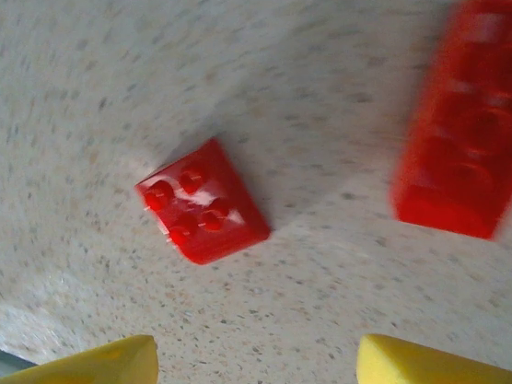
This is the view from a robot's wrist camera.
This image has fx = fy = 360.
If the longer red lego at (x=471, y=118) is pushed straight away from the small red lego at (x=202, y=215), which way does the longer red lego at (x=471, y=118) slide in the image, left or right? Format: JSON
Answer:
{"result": "right"}
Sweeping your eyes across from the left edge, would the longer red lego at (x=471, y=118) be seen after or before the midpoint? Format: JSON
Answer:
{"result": "after"}
